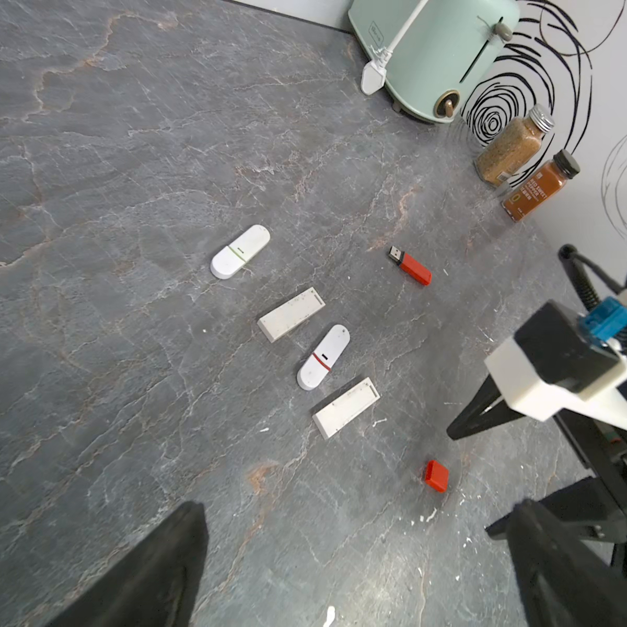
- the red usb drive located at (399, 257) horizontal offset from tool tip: 46 mm right.
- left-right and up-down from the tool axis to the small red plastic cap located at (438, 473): 64 mm right, 137 mm down.
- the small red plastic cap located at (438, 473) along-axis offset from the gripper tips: 130 mm.
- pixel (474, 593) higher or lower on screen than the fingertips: Lower.
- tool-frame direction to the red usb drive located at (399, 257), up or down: Down.
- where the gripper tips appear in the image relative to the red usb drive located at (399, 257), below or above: Below.
